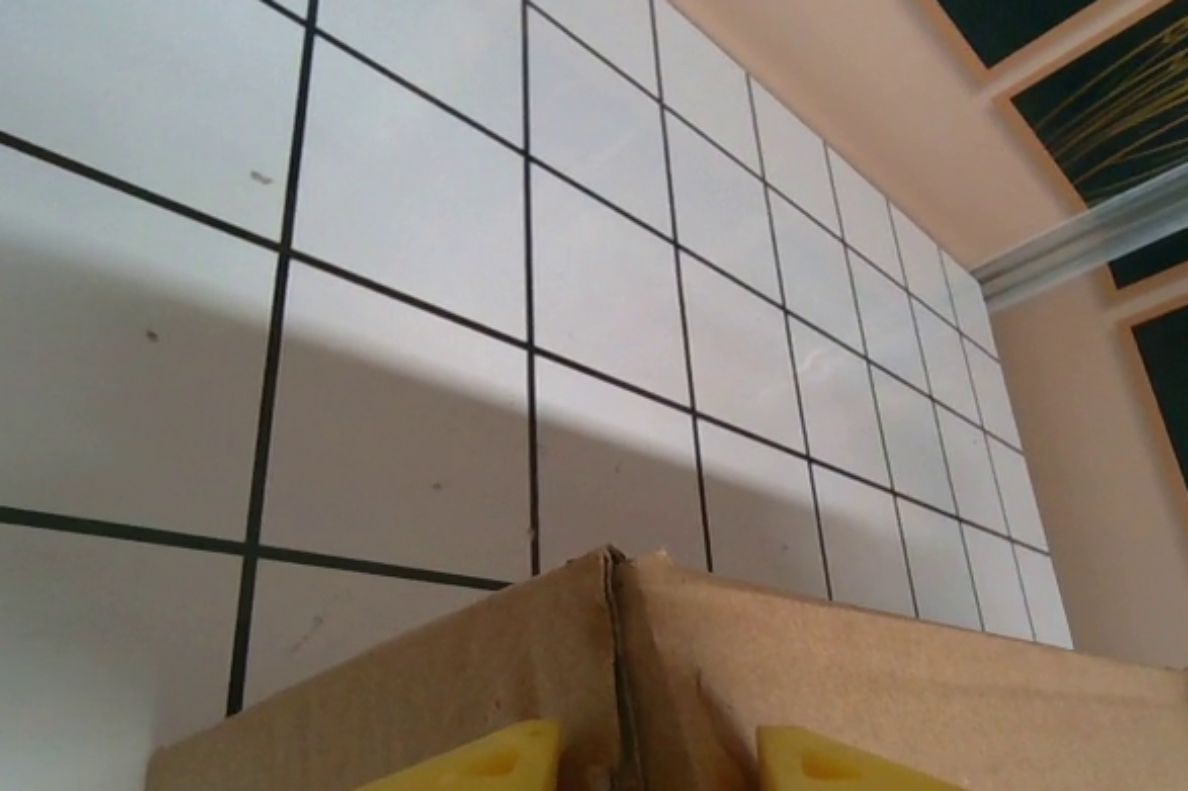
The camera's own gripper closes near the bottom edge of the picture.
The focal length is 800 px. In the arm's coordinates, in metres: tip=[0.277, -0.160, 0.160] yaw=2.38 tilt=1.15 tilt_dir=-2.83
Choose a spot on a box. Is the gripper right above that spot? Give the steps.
Box: pixel (810, 694)
Spot straight below the gripper: (655, 767)
Error right in the image ≈ 0.026 m
Error up in the image ≈ 0.011 m
Image right, in the arm's axes = (cos(yaw), sin(yaw)) = (cos(2.38), sin(2.38)) = (-0.724, 0.690)
Image up, in the arm's axes = (-sin(yaw), cos(yaw)) = (-0.690, -0.724)
Move = error right * image right + error up * image up = 0.026 * (-0.724, 0.690) + 0.011 * (-0.690, -0.724) = (-0.026, 0.010) m
Target = tip + move = (0.277, -0.160) + (-0.026, 0.010) = (0.251, -0.150) m
Distance to move = sqrt((-0.026)^2 + 0.010^2) = 0.028 m
Lined up (within 0.02 m)? 0.028 >= 0.02, so no
